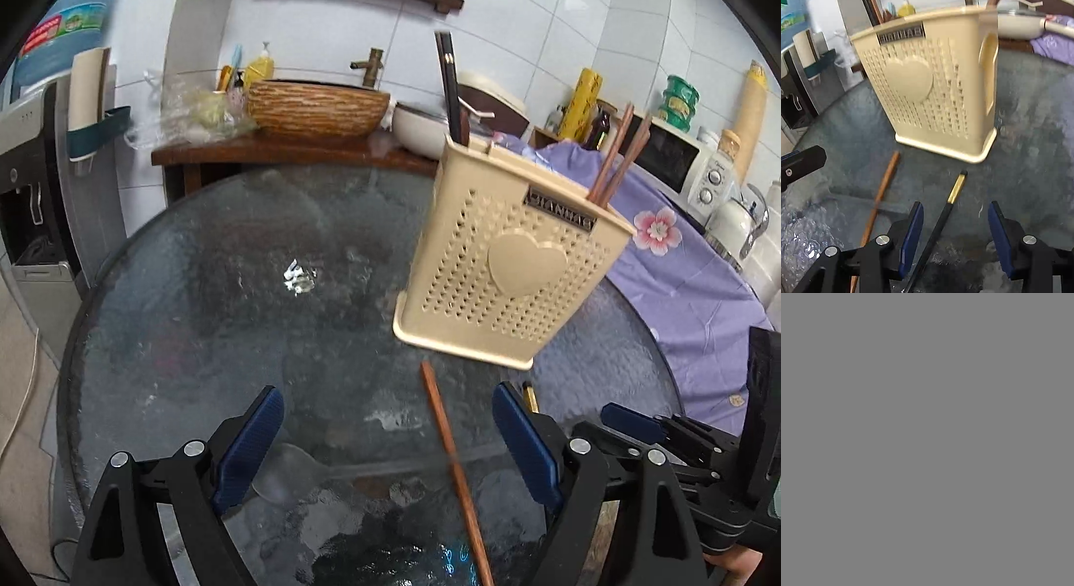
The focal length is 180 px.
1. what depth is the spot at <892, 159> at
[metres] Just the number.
0.226
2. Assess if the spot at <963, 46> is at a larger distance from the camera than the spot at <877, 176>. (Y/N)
N
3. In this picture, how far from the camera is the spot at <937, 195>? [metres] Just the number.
0.182
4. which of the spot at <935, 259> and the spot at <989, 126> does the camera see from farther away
spot at <989, 126>
